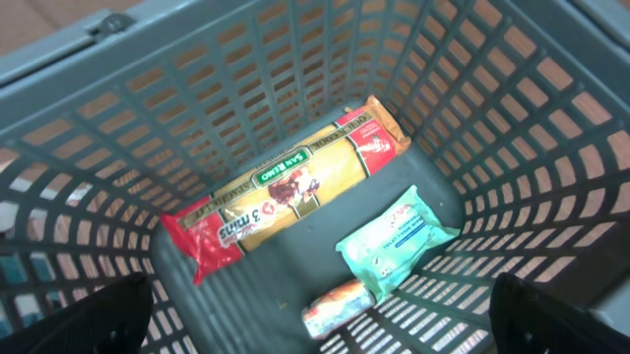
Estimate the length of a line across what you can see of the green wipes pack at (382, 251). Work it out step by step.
Real size ~ 12.5 cm
Opposite edges: (355, 276), (430, 210)
Apparent size = sqrt((430 - 355)**2 + (276 - 210)**2) = 100 px
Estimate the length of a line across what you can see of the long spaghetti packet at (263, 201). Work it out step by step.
Real size ~ 30.8 cm
Opposite edges: (180, 249), (398, 125)
Apparent size = sqrt((398 - 180)**2 + (249 - 125)**2) = 251 px
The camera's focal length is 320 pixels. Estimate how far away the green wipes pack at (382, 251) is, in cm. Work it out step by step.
Depth = focal length * real size / apparent size = 320 * 12.5 / 100 = 40.0 cm
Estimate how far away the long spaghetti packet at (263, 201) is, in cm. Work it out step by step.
Depth = focal length * real size / apparent size = 320 * 30.8 / 251 = 39.3 cm
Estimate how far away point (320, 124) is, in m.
0.441
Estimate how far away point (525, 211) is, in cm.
29.6
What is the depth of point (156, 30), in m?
0.205
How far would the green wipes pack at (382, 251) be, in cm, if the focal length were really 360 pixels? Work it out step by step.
Depth = focal length * real size / apparent size = 360 * 12.5 / 100 = 45.0 cm
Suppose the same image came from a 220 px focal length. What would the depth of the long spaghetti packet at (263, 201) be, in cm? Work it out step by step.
Depth = focal length * real size / apparent size = 220 * 30.8 / 251 = 27.0 cm
